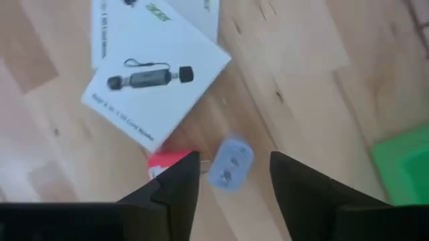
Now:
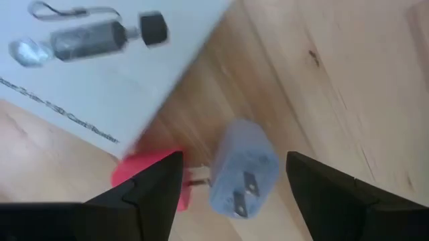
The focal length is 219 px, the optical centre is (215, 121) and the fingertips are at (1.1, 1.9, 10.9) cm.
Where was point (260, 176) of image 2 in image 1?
[240, 160]
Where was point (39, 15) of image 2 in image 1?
[129, 64]
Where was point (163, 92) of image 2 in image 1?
[185, 110]
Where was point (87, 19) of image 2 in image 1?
[152, 67]
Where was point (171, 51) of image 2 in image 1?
[194, 86]
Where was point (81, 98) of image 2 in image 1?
[138, 110]
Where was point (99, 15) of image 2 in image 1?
[159, 66]
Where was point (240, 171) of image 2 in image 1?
[229, 157]
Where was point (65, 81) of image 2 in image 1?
[132, 99]
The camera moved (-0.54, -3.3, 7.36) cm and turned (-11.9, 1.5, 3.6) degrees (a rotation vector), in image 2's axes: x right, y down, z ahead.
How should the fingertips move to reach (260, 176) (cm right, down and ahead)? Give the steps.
Match in image 1: (240, 160)
Lens distortion: small
With the camera's turn undone = (240, 160) rotated by (11.9, -1.5, -3.6) degrees = (235, 113)
Shift in y = 113 − 176 = -63 px
Pixels from centre = 113 − 121 = -8 px
Depth = (focal length × move down − pixels from centre × move ahead) ÷ shift = (219 × (-3.3) − (-8) × 7.36) ÷ (-63) = (-722.7 − (-58.88)) ÷ (-63) = -663.82 ÷ (-63) = 10.5 cm
Right of the camera = (x − centre x) × depth ÷ focal length = (260 − 215) × 10.5 ÷ 219 = 2.2 cm
Down from the camera = (y − centre y) × depth ÷ focal length = (176 − 121) × 10.5 ÷ 219 = 2.6 cm
Offset = (right, down, depth) − fingertips = (2.2, 2.6, 10.5) − (1.1, 1.9, 10.9) = (1.1, 0.7, -0.4) cm
Would closing now pinch that exact spot? yes
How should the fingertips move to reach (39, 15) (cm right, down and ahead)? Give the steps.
Match in image 1: (129, 64)
Lens distortion: small
With the camera's turn undone = (129, 64) rotated by (11.9, -1.5, -3.6) degrees = (110, 17)
Shift in x = 110 − 39 = 71 px
Pixels from centre = 110 − 215 = -105 px
Depth = (focal length × move right − pixels from centre × move ahead) ÷ shift = (219 × (-0.54) − (-105) × 7.36) ÷ 71 = (-118.26 − (-772.8)) ÷ 71 = 654.54 ÷ 71 = 9.2 cm
Right of the camera ≈ -7.5 cm
Down from the camera ≈ -4.6 cm
Offset = (right, down, depth) − fingertips = (-7.5, -4.6, 9.2) − (1.1, 1.9, 10.9) = (-8.6, -6.5, -1.7) cm
Would closing now pinch that exact spot? no
